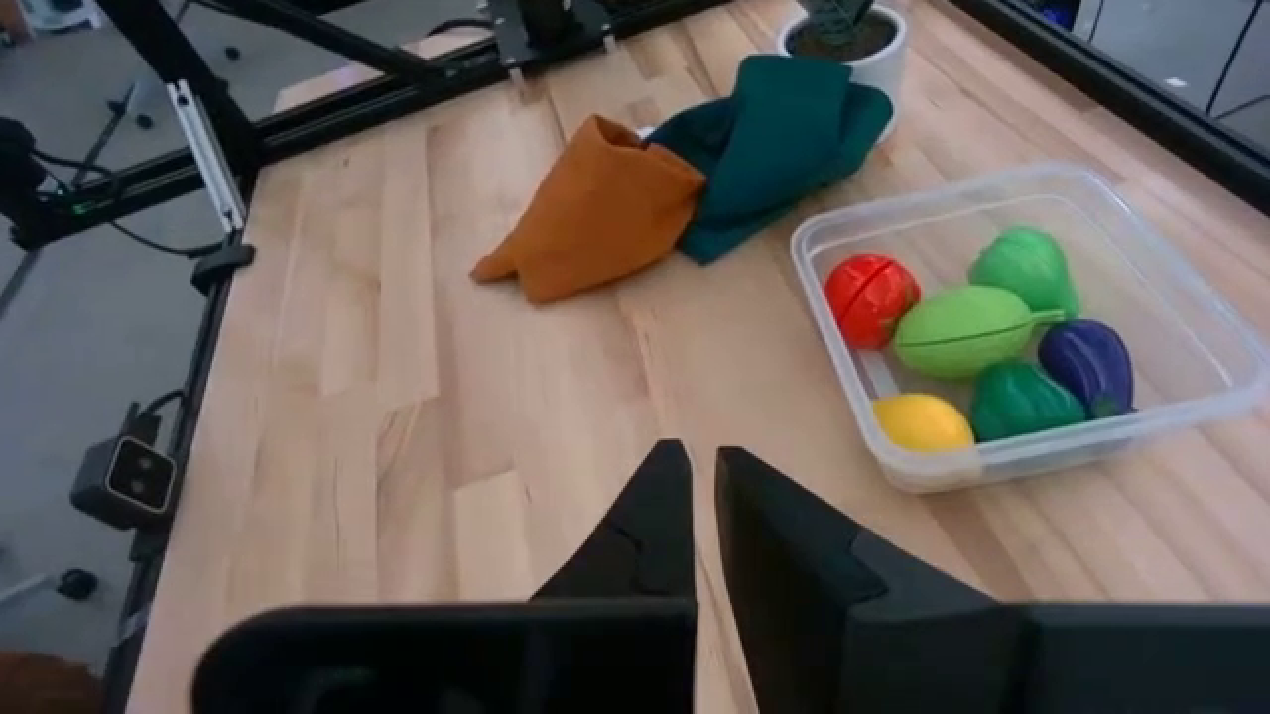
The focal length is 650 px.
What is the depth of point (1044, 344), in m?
0.339
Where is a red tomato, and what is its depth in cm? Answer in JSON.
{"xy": [870, 286], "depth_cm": 35.7}
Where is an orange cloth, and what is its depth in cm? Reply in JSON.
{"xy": [610, 209], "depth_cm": 44.3}
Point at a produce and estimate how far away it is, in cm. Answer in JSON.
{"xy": [963, 330], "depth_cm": 33.6}
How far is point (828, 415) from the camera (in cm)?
37.6
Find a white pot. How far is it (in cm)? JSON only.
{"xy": [880, 68], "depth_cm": 45.9}
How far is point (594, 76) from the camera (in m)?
0.686
